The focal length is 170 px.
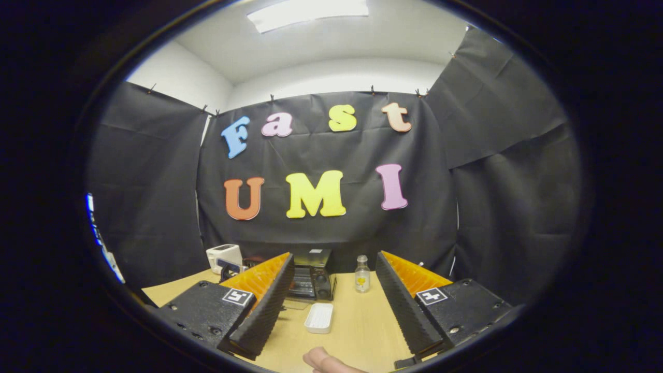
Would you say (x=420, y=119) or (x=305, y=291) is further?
(x=420, y=119)

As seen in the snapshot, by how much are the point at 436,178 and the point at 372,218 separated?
1.730ft

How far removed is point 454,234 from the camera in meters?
0.853

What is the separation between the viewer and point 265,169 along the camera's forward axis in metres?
1.025

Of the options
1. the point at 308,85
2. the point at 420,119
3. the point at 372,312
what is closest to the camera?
the point at 372,312

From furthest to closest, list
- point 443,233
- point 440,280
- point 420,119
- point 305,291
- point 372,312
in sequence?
point 420,119 → point 443,233 → point 305,291 → point 372,312 → point 440,280

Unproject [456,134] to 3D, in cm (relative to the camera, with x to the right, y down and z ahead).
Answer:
(83.1, -42.1, 83.1)

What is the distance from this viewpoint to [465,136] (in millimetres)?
738

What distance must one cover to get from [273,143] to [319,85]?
1036mm

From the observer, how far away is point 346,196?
0.981 meters

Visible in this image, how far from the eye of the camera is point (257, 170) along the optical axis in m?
1.028

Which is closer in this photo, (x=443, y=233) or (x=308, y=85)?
(x=443, y=233)

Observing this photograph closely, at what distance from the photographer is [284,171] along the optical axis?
1.038 meters

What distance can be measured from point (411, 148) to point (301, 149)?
731 mm

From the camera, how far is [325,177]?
3.322 feet

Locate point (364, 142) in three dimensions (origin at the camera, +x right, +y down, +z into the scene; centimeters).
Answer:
(20.8, -35.2, 103.8)

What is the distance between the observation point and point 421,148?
99.6cm

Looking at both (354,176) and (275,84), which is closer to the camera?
(354,176)

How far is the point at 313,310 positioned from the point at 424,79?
2.550 meters

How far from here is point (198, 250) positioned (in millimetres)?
815

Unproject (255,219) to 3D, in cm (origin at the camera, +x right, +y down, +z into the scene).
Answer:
(-49.5, 21.8, 97.3)

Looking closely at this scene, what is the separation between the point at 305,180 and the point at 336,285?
700mm

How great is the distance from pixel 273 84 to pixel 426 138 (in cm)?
185.1
